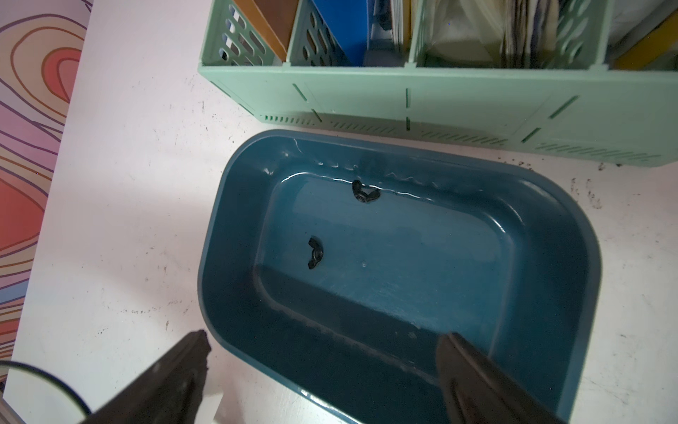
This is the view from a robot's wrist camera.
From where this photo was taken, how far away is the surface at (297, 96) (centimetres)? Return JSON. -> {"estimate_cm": 19.2}
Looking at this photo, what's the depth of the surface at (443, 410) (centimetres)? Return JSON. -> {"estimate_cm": 16.2}
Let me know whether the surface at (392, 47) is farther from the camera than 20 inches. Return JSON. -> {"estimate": false}
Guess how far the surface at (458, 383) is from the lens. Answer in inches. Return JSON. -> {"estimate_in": 3.2}
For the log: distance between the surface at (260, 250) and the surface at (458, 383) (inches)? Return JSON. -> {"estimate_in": 8.1}
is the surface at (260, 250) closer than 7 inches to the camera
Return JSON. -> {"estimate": false}
